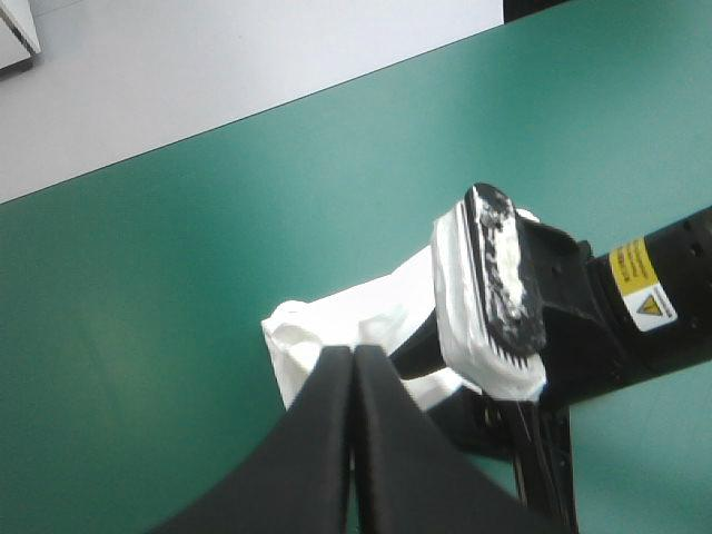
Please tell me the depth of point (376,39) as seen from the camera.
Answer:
Around 5.8 feet.
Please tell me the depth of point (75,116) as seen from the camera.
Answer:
Around 5.8 feet.
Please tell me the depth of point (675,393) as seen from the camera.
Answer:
Around 1.4 feet.
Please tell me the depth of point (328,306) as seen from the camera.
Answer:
Around 1.6 feet.
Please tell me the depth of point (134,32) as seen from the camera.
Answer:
Around 6.3 feet.
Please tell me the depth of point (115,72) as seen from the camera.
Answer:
Around 6.1 feet.
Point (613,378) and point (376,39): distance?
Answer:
Around 5.5 feet.
